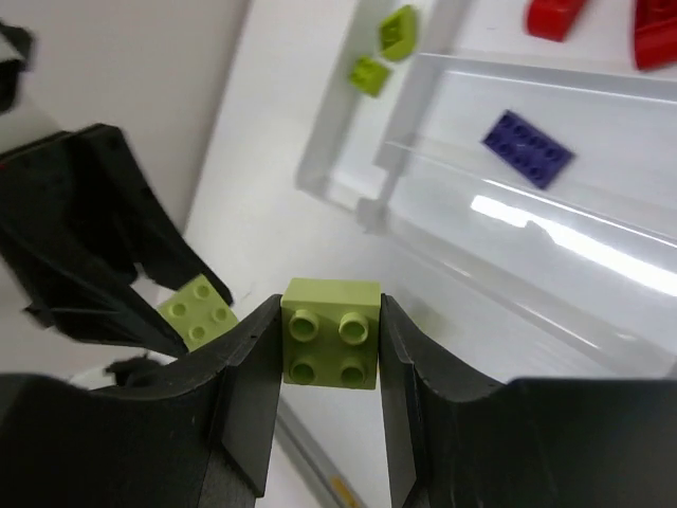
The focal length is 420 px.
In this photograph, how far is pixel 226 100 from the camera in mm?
712

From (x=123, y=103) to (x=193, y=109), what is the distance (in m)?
0.11

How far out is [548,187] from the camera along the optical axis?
0.30 metres

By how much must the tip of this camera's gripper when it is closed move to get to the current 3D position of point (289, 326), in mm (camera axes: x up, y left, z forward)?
(-4, 12, -20)

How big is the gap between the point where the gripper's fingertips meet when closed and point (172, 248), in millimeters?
132

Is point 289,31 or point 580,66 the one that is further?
point 289,31

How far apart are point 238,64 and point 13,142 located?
550 millimetres

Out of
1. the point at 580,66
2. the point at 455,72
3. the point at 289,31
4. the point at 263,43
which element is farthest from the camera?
the point at 263,43

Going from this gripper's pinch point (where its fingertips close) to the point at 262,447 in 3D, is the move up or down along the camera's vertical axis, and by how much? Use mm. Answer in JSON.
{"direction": "down", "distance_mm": 31}

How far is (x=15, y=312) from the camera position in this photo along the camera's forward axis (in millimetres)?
674

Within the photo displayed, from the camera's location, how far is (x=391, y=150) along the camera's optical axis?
386 mm

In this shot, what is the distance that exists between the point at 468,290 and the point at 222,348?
0.908 feet

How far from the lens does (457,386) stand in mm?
71

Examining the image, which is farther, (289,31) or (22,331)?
(22,331)

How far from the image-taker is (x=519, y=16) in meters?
0.33

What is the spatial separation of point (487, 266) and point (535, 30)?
18.1 cm

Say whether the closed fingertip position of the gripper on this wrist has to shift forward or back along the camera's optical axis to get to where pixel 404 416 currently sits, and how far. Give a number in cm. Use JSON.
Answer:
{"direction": "back", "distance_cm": 7.7}

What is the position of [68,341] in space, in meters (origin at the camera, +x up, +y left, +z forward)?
(-0.163, 0.505, 0.742)

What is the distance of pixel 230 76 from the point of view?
0.71 m

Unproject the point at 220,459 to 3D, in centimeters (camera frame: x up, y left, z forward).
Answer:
(-3.7, 2.2, 7.2)

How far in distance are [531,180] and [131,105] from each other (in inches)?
24.64

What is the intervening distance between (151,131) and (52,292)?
0.54 metres

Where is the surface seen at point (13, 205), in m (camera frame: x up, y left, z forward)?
(0.021, 0.157, 0.193)

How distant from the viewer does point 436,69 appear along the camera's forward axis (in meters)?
0.38

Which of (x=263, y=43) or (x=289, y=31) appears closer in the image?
(x=289, y=31)

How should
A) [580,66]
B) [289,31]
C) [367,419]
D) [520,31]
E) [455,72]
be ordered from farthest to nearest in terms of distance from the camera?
[289,31], [367,419], [455,72], [520,31], [580,66]

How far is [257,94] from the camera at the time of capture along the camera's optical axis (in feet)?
2.09
